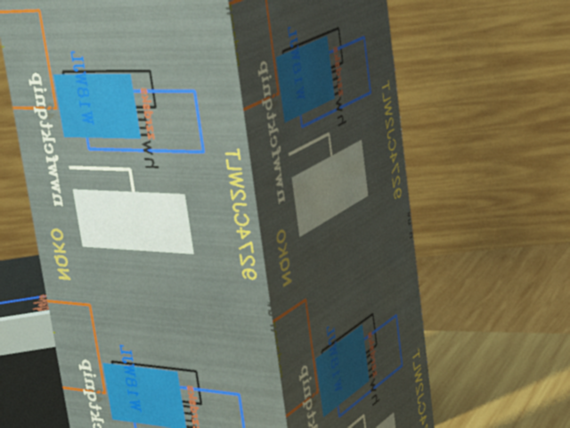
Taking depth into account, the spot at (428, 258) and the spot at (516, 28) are 19.8 in apart.
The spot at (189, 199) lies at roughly 15.4 in from the camera.
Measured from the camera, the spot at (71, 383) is 17.0 in away.
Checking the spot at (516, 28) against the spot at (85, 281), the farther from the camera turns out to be the spot at (516, 28).
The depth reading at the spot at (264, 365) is 15.5 in.
